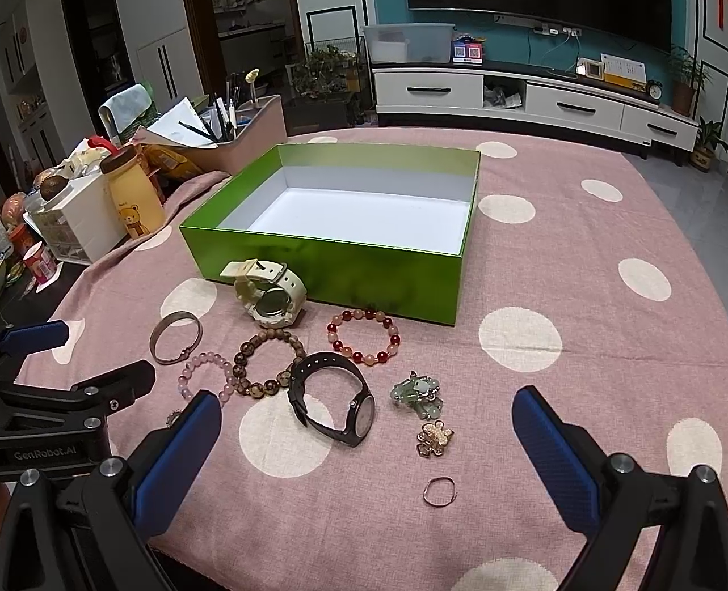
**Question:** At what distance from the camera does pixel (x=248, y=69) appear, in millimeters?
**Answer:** 2783 mm

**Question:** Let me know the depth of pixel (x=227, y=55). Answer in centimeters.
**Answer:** 242.9 cm

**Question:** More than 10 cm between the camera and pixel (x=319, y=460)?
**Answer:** yes

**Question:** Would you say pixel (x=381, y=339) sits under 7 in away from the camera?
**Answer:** no

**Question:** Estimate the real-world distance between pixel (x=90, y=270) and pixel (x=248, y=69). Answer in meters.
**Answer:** 3.338 m

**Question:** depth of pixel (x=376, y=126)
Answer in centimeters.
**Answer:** 190.2 cm

